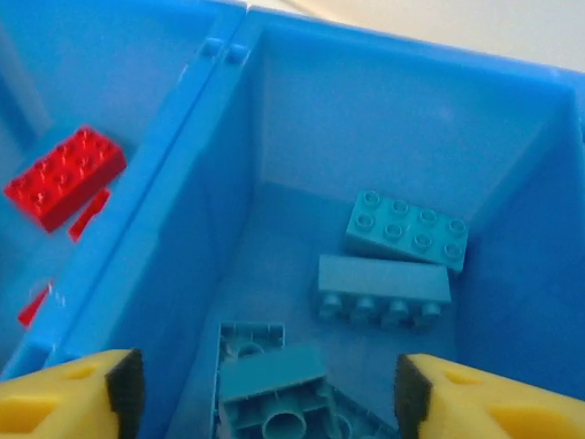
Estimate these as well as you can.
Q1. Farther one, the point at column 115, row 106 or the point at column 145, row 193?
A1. the point at column 115, row 106

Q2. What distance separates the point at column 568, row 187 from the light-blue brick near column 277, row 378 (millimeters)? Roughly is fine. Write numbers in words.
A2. one hundred twenty-six millimetres

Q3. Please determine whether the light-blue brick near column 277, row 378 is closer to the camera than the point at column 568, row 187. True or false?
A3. true

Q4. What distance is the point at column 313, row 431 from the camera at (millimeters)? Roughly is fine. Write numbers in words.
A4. one hundred forty-four millimetres

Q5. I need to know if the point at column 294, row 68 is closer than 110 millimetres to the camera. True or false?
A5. false

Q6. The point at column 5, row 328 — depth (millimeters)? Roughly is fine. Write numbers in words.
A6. two hundred twenty millimetres

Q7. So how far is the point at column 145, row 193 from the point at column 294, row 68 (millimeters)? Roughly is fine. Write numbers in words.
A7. one hundred three millimetres

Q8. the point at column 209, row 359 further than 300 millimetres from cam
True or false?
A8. false

